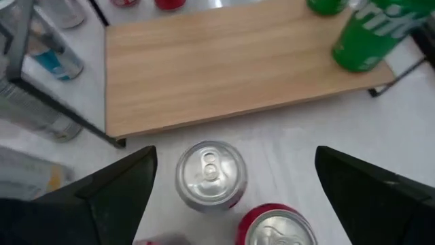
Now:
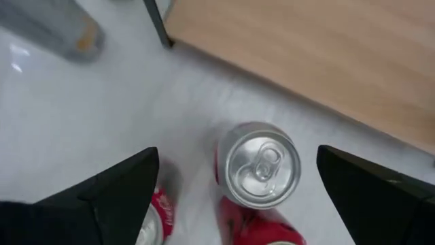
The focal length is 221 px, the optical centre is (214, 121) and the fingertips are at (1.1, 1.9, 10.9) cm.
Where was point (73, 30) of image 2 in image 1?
[43, 176]
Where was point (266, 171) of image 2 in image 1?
[212, 171]
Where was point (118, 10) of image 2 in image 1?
[75, 148]
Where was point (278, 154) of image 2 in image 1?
[213, 154]
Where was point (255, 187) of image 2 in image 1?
[213, 188]
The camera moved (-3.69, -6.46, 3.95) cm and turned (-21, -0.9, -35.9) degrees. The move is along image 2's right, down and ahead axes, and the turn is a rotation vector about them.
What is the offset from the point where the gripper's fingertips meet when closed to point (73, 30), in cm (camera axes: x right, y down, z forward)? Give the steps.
Same point in image 1: (43, 176)
Lens distortion: small
Without the rotation = (43, 176) rotated by (21, 0.9, 35.9) degrees = (63, -17)
Shift in y = -17 - 30 = -47 px
Pixels from centre = -17 - 121 = -138 px
Depth = (focal length * move down - pixels from centre * move ahead) / shift = (221 * (-6.46) - (-138) * 3.95) / (-47) = (-1427.66 - (-545.1)) / (-47) = -882.56 / (-47) = 18.8 cm
Right of the camera ≈ -12.2 cm
Down from the camera ≈ -7.8 cm
From the fingertips = (right, down, depth) - fingertips = (-12.2, -7.8, 18.8) - (1.1, 1.9, 10.9) = (-13.3, -9.7, 7.9) cm
Is that point where the fingertips would close? no
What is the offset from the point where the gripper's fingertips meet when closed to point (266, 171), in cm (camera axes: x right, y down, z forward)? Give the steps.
Same point in image 1: (212, 171)
Lens distortion: small
Without the rotation = (212, 171) rotated by (21, 0.9, 35.9) degrees = (211, 85)
Shift in y = 85 - 171 = -86 px
Pixels from centre = 85 - 121 = -36 px
Depth = (focal length * move down - pixels from centre * move ahead) / shift = (221 * (-6.46) - (-36) * 3.95) / (-86) = (-1427.66 - (-142.2)) / (-86) = -1285.46 / (-86) = 14.9 cm
Right of the camera = (x - centre x) * depth / focal length = (266 - 214) * 14.9 / 221 = 3.5 cm
Down from the camera = (y - centre y) * depth / focal length = (171 - 121) * 14.9 / 221 = 3.4 cm
From the fingertips = (right, down, depth) - fingertips = (3.5, 3.4, 14.9) - (1.1, 1.9, 10.9) = (2.4, 1.5, 4.0) cm
Is that point where the fingertips would close? no
